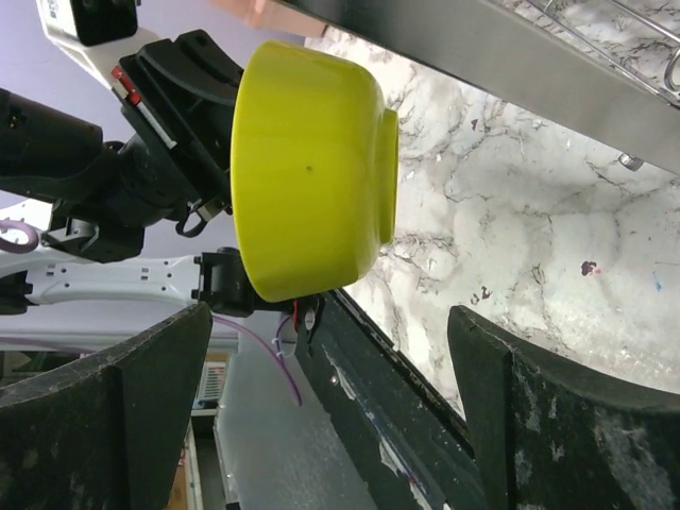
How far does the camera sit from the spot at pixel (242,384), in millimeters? I'd estimate 861 mm.
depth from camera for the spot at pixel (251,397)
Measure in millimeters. About 797 mm from the camera.
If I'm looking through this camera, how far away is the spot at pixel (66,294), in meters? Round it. 0.49 m, roughly.
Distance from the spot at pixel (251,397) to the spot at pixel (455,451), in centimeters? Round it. My estimate is 56 cm.
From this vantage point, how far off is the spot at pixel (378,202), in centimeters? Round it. About 16 cm from the camera.
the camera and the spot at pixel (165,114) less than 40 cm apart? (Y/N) Y
